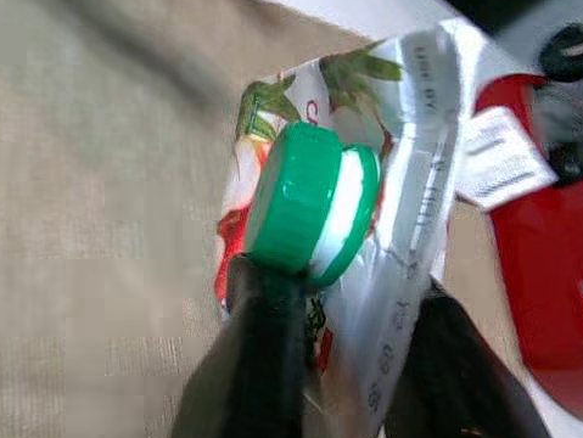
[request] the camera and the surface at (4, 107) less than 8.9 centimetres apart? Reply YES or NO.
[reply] NO
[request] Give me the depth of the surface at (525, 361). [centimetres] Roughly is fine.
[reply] 31 centimetres
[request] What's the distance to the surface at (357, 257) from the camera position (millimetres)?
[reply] 83 millimetres
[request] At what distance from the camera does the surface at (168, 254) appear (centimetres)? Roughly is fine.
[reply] 18 centimetres
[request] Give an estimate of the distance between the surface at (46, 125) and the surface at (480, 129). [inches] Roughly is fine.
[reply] 12 inches
